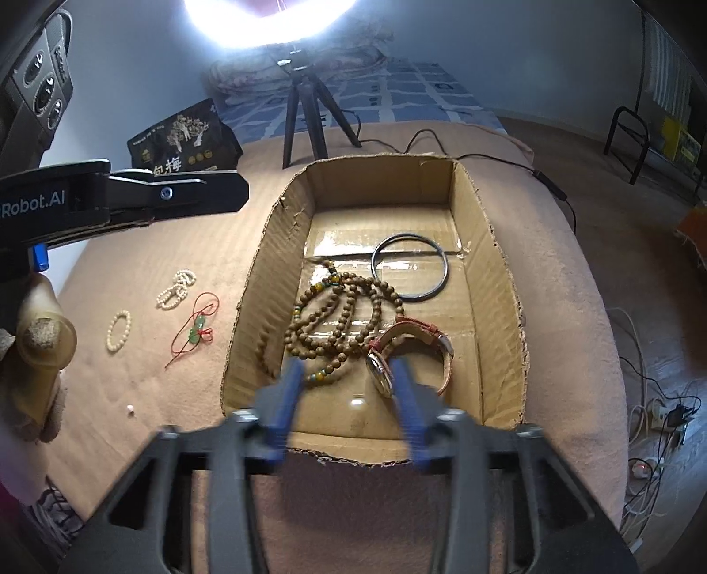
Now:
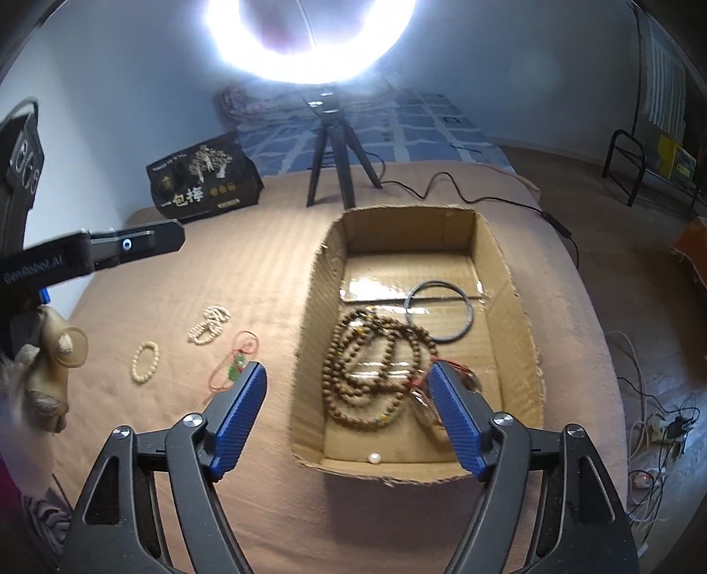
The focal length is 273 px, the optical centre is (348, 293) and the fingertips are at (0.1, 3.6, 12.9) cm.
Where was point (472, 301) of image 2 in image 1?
[449, 256]
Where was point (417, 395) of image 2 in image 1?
[374, 359]
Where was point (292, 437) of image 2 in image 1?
[224, 399]
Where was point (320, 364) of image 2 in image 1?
[271, 322]
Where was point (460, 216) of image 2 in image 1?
[435, 164]
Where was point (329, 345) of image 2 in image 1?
[285, 303]
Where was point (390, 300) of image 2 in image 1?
[356, 255]
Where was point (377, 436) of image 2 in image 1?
[330, 404]
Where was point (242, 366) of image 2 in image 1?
[202, 329]
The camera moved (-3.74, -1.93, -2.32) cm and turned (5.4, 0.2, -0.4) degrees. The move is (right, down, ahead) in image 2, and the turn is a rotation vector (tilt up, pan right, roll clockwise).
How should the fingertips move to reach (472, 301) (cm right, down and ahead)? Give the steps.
Match in image 1: (449, 256)
Lens distortion: too large to triangulate
Estimated depth ≈ 26.7 cm
Right of the camera ≈ 13.1 cm
Down from the camera ≈ 0.8 cm
From the fingertips = (right, down, depth) - fingertips = (13.1, 0.8, 26.7) - (0.1, 3.6, 12.9) = (13.0, -2.8, 13.8) cm
Between the fingers? no
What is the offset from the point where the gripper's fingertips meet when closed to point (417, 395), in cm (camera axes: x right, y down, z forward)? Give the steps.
Match in image 1: (374, 359)
Lens distortion: too large to triangulate
Estimated depth ≈ 19.0 cm
Right of the camera ≈ 5.2 cm
Down from the camera ≈ 7.7 cm
From the fingertips = (right, down, depth) - fingertips = (5.2, 7.7, 19.0) - (0.1, 3.6, 12.9) = (5.1, 4.1, 6.1) cm
Between the fingers? no
